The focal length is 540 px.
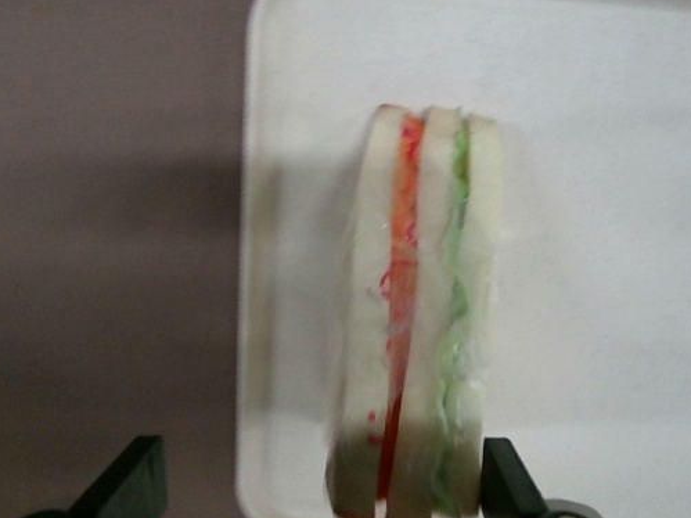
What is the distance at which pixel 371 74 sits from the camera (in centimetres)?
21.3

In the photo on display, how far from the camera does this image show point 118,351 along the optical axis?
25.4 cm

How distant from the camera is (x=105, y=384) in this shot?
0.850 feet

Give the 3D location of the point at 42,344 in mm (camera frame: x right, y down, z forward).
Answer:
(-142, 40, 256)

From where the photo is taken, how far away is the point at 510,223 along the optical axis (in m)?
0.225

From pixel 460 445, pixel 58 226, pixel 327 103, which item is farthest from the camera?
pixel 58 226

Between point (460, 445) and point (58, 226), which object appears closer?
point (460, 445)

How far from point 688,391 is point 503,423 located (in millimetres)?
86

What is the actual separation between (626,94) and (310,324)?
0.161 metres

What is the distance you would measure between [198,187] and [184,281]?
4.3 cm

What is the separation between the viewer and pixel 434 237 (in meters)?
0.134

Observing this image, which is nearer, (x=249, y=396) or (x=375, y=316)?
(x=375, y=316)

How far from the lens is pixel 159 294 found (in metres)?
0.245

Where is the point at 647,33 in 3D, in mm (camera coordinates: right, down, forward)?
(116, -87, 203)

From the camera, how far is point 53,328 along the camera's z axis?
0.832ft

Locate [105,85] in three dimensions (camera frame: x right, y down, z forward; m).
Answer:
(-0.097, -0.071, 0.224)

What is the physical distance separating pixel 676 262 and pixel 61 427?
296 mm

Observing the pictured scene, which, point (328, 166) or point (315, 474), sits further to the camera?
point (315, 474)

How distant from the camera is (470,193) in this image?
0.445 feet

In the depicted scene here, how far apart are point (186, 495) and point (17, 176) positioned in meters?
0.170

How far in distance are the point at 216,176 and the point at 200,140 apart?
0.052 ft

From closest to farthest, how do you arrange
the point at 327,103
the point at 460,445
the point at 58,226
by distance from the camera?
the point at 460,445 → the point at 327,103 → the point at 58,226

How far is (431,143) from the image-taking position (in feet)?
0.462
